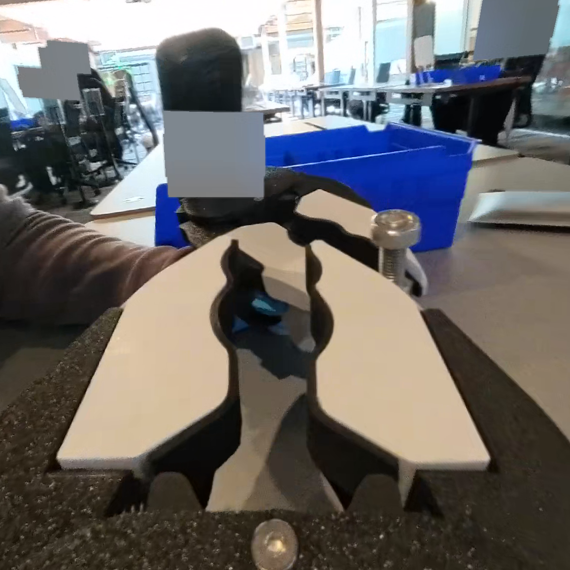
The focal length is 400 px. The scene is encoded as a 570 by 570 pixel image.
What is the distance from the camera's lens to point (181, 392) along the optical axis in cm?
7.3

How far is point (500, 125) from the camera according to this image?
3.176 m

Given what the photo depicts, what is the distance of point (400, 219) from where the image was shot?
0.143 meters

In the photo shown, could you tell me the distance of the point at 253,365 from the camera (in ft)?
0.876

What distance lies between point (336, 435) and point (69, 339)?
312 mm

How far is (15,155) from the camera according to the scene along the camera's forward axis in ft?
10.840

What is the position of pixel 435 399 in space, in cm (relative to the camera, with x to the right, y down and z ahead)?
(2.7, 2.1, 7.3)

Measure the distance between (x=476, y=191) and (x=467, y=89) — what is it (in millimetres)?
2840

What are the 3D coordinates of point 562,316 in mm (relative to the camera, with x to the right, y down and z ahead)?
(192, 22, 282)

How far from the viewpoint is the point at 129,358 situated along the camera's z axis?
8.0 centimetres

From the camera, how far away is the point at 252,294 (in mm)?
199

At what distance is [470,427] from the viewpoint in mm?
68

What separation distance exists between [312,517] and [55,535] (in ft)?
0.112

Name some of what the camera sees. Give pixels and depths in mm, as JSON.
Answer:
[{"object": "bolt", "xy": [395, 245], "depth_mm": 144}]
